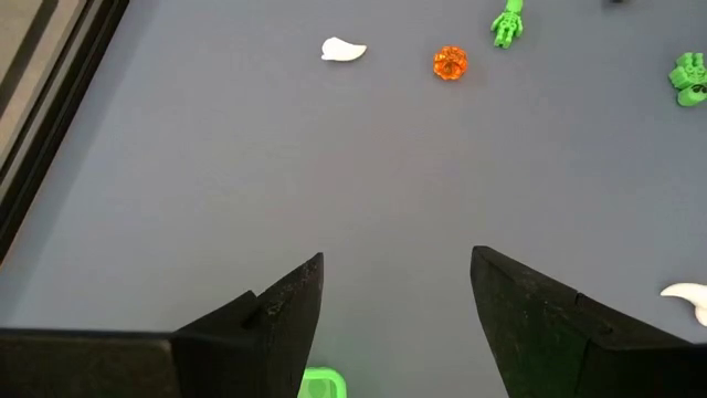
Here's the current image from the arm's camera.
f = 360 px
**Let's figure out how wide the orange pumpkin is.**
About 2.3 centimetres.

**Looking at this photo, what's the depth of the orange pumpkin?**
About 25.3 centimetres.

